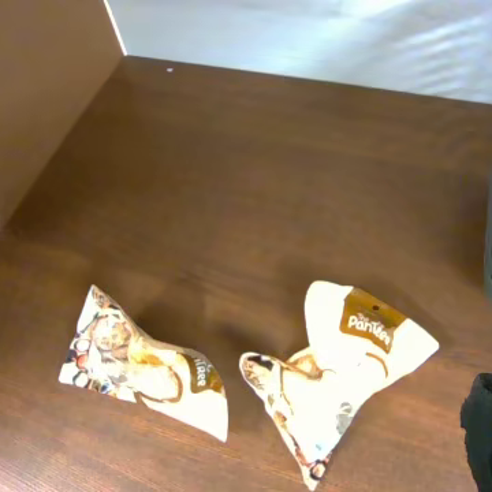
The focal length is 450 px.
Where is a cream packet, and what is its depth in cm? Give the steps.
Position in the image: (123, 364)
Endpoints: (76, 333), (224, 387)
Span in pixels = √((224 - 76)² + (387 - 333)²) = 158 px
Real span ≈ 18.1 cm
Depth = focal length × real span / span in pixels = 450 × 18.1 / 158 = 51.6 cm
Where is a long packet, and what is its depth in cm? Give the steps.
Position in the image: (369, 347)
Endpoints: (276, 424), (383, 302)
Span in pixels = √((383 - 276)² + (424 - 302)²) = 162 px
Real span ≈ 17.7 cm
Depth = focal length × real span / span in pixels = 450 × 17.7 / 162 = 49.2 cm
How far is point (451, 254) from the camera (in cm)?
56.0
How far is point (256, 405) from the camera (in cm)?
49.7
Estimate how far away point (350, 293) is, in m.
0.49
